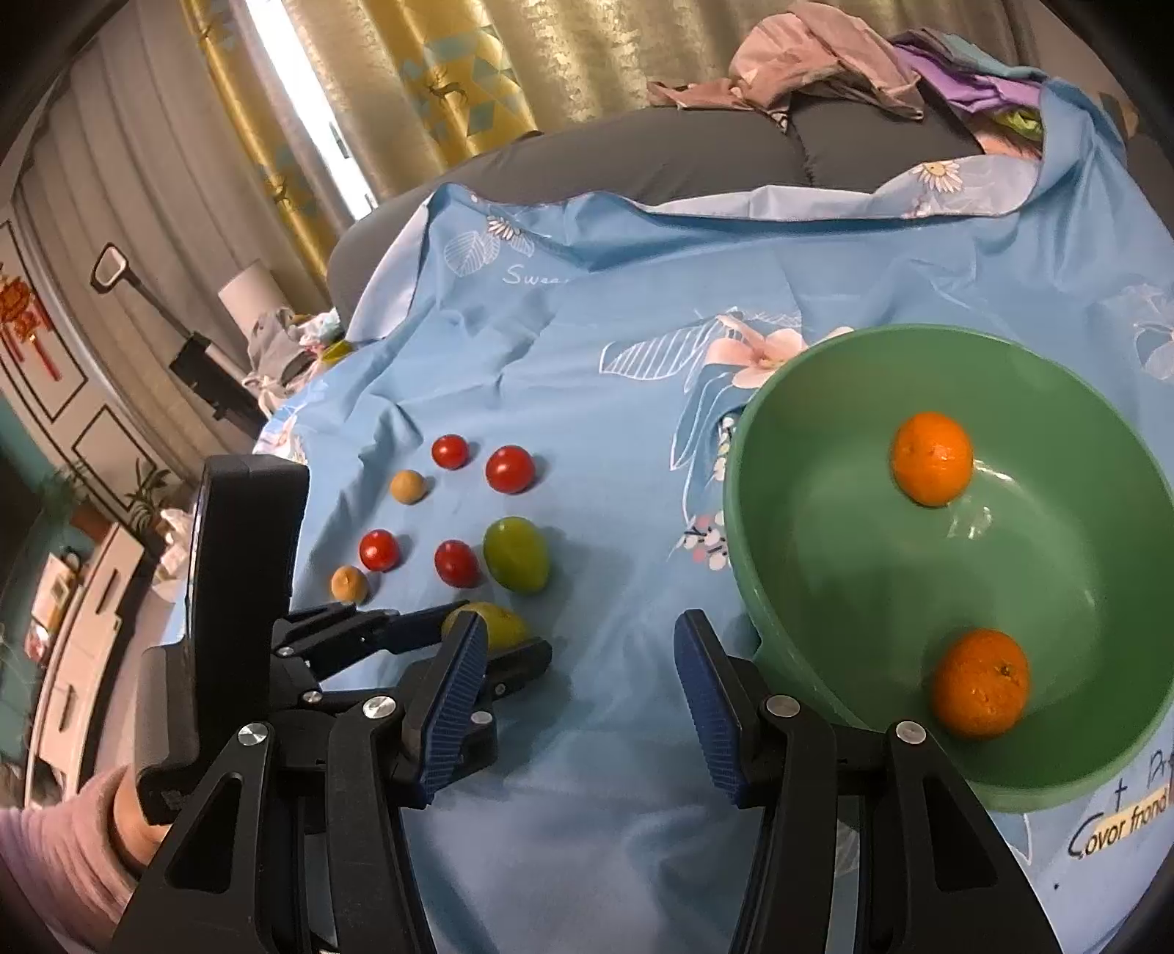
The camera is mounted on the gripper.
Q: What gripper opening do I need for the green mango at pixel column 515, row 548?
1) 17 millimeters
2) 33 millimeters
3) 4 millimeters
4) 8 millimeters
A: 2
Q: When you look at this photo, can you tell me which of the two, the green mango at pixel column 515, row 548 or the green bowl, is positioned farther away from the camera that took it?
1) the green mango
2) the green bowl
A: 1
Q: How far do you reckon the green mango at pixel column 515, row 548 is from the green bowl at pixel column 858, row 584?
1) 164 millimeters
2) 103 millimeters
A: 1
